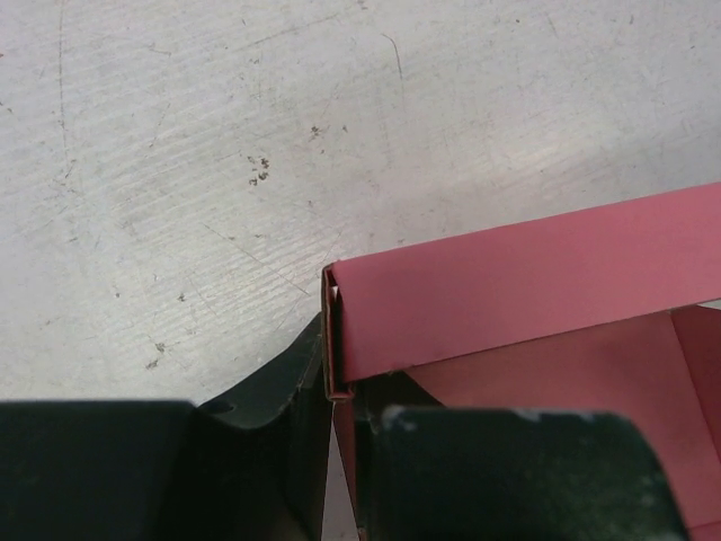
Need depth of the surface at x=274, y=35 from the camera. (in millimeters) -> Approximately 175mm
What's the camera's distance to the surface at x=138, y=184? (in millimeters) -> Approximately 166mm
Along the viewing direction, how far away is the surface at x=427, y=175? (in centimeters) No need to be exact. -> Approximately 17cm
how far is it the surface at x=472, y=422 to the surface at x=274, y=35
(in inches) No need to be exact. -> Approximately 7in
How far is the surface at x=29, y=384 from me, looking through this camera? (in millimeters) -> Approximately 156mm
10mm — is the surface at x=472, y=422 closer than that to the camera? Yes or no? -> No
